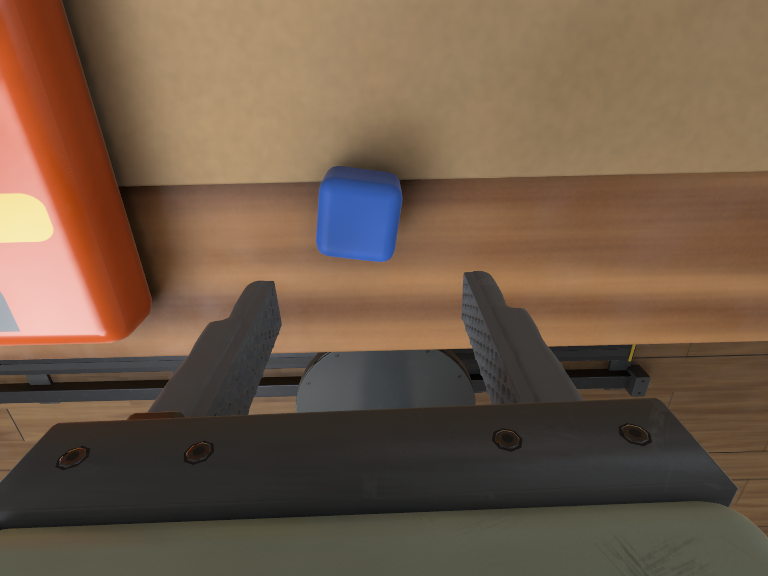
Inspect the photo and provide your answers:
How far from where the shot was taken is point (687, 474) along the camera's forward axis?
61 millimetres

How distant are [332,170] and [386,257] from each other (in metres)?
0.045

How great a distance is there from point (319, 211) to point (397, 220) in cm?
3.3

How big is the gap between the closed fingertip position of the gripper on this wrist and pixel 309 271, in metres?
0.069

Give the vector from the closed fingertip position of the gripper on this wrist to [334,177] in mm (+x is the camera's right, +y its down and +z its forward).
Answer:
(-15, -49, 8)

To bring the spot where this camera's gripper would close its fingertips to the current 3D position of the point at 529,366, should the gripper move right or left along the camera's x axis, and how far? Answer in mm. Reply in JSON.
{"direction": "right", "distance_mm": 41}

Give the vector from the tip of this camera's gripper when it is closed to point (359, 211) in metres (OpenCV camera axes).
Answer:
(-0.005, -0.036, 0.009)

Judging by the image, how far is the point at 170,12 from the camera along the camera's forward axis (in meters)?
0.168

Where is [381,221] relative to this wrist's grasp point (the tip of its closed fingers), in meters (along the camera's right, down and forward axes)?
(0.004, -0.032, 0.011)

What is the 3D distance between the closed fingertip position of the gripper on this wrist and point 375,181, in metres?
0.049

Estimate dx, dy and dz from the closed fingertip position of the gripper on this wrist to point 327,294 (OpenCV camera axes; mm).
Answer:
(-25, -1, 65)

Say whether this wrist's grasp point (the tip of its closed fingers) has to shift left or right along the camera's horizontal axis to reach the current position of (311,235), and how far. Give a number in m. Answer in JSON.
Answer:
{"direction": "left", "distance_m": 0.031}

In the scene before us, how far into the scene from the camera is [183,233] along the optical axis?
0.698 feet

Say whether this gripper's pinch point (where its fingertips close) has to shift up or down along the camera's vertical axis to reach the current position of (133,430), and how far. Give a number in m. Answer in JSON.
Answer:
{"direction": "down", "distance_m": 0.021}

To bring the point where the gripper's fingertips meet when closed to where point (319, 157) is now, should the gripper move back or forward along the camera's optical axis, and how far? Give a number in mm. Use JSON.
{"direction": "forward", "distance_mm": 29}

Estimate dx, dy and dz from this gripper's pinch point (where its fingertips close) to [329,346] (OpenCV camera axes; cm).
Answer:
(-2.6, 3.0, 8.1)

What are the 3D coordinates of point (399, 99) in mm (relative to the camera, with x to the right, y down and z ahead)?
(7, -82, 183)

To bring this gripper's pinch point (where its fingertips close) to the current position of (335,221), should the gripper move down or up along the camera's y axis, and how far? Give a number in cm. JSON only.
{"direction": "up", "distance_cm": 3.2}

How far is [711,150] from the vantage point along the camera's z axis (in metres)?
0.194

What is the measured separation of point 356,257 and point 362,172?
3.8cm
